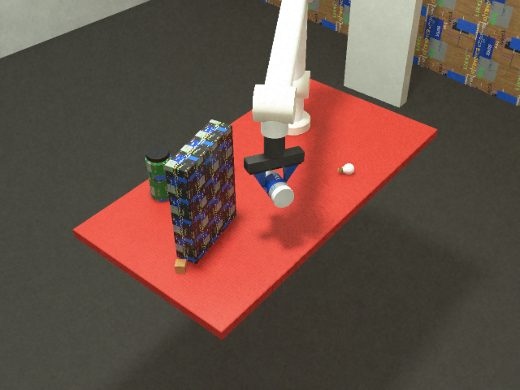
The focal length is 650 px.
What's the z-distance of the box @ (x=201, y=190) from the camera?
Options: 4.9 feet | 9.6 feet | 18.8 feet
4.9 feet
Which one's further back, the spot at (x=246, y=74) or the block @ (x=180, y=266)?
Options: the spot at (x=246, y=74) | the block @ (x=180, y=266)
the spot at (x=246, y=74)
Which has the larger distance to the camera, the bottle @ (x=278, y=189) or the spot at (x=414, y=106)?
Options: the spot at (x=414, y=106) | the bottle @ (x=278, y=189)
the spot at (x=414, y=106)
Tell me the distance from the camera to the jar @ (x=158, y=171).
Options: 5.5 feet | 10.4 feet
5.5 feet
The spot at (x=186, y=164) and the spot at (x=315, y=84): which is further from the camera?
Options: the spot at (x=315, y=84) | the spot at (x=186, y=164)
the spot at (x=315, y=84)
